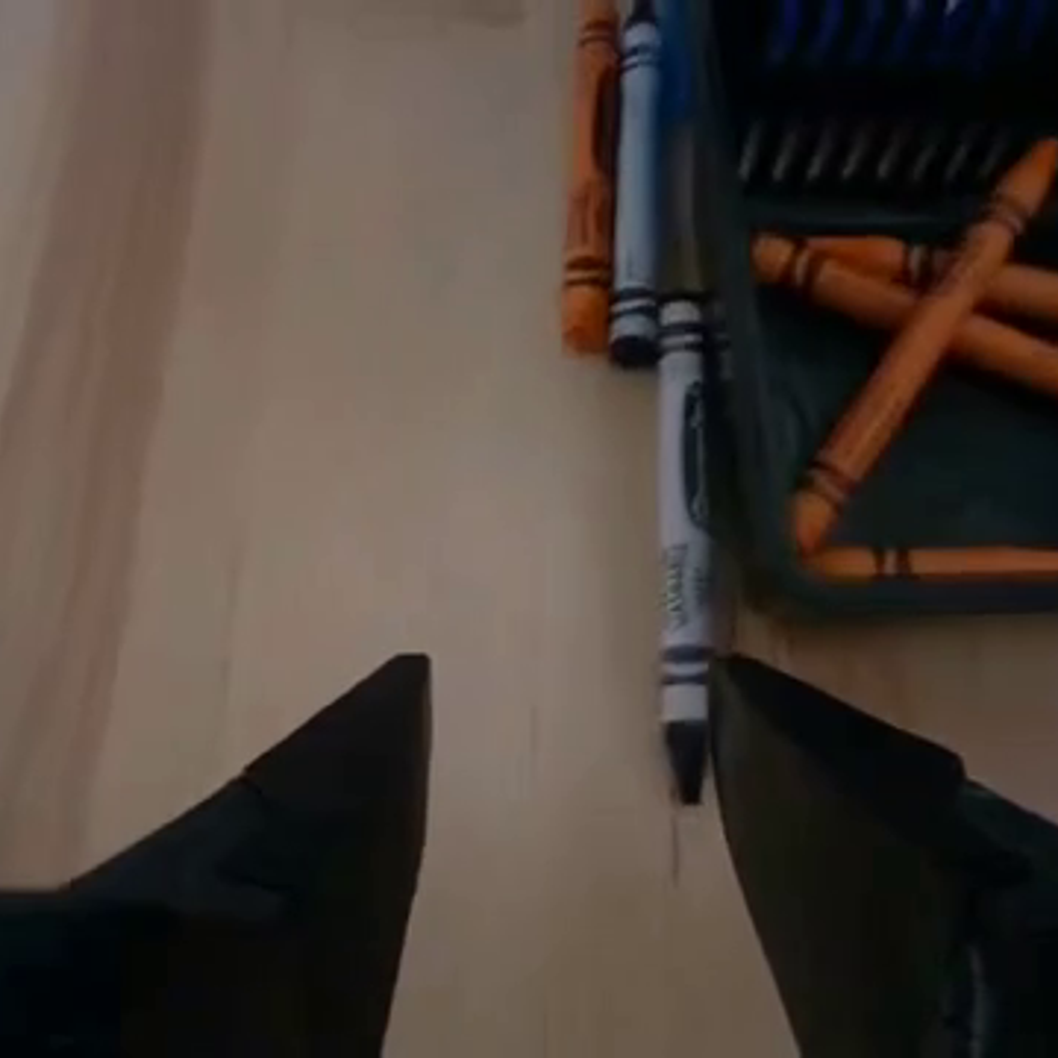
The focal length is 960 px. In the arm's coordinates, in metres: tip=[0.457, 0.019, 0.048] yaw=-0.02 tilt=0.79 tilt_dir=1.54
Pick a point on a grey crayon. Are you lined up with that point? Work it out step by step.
Grey crayon: at (677, 530)
Where the gripper would land, going straight down: (567, 781)
Offset right in the image ≈ 0.018 m
Offset up in the image ≈ 0.039 m
Image right, in the arm's axes = (cos(yaw), sin(yaw)) = (cos(-0.02), sin(-0.02)) = (1.000, -0.020)
Image up, in the arm's axes = (-sin(yaw), cos(yaw)) = (0.020, 1.000)
Move = offset right * image right + offset up * image up = 0.018 * (1.000, -0.020) + 0.039 * (0.020, 1.000) = (0.019, 0.039) m
Goal = tip + move = (0.457, 0.019) + (0.019, 0.039) = (0.476, 0.058) m
Distance to move = sqrt(0.019^2 + 0.039^2) = 0.043 m
Lined up (within 0.02 m)? 0.043 >= 0.02, so no
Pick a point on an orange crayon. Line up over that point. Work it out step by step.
Orange crayon: at (589, 177)
Where the gripper would land, going straight down: (567, 781)
Offset right in the image ≈ 0.006 m
Offset up in the image ≈ 0.111 m
Image right, in the arm's axes = (cos(yaw), sin(yaw)) = (cos(-0.02), sin(-0.02)) = (1.000, -0.020)
Image up, in the arm's axes = (-sin(yaw), cos(yaw)) = (0.020, 1.000)
Move = offset right * image right + offset up * image up = 0.006 * (1.000, -0.020) + 0.111 * (0.020, 1.000) = (0.008, 0.111) m
Goal = tip + move = (0.457, 0.019) + (0.008, 0.111) = (0.465, 0.130) m
Distance to move = sqrt(0.008^2 + 0.111^2) = 0.111 m
Already lined up (within 0.02 m)? 0.111 >= 0.02, so no
